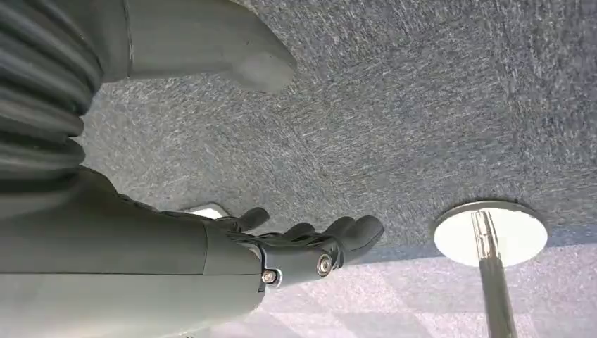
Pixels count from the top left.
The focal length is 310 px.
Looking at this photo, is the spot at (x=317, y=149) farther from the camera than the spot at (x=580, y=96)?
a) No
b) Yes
b)
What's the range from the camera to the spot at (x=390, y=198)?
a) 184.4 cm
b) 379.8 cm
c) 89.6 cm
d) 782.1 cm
c)
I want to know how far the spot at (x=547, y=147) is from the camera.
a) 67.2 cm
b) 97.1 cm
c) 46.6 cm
a)
